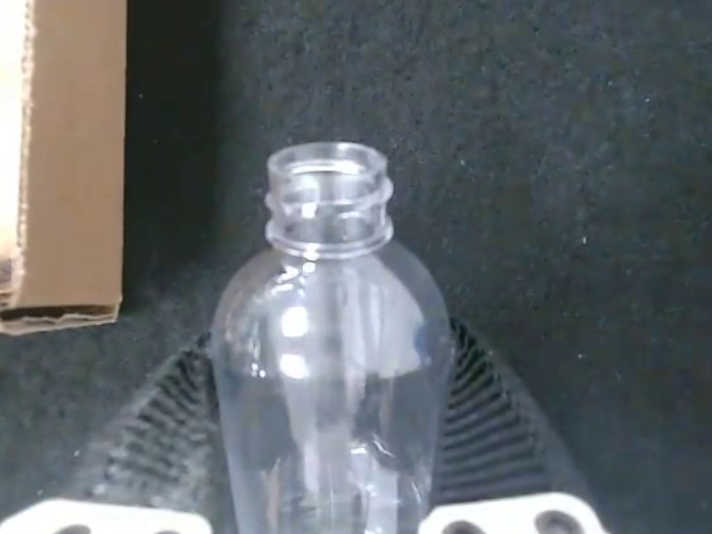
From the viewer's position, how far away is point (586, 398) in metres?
0.15

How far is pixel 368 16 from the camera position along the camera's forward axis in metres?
0.16

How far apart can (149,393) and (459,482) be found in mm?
54

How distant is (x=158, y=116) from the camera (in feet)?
0.53

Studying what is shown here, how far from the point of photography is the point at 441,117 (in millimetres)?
157

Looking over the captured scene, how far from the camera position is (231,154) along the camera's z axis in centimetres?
16.0

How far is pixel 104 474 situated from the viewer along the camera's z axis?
0.280 ft

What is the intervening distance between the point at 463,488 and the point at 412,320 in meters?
0.03

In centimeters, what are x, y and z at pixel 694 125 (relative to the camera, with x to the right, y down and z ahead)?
(8.9, -3.7, 15.3)

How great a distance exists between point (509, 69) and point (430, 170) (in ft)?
0.11

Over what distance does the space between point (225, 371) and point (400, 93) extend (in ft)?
0.30

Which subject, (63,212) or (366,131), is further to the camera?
(366,131)

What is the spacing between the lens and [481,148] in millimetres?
156

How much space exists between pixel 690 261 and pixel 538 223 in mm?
40

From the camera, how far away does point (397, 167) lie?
0.16m

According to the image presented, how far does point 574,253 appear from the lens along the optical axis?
0.502 ft

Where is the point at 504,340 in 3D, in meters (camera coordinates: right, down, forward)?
(0.039, 0.019, 0.153)

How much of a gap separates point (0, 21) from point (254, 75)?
0.07m

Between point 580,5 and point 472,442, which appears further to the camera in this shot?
point 580,5

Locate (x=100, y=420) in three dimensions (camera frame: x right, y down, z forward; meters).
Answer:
(-0.069, 0.041, 0.159)

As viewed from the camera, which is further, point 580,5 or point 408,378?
point 580,5
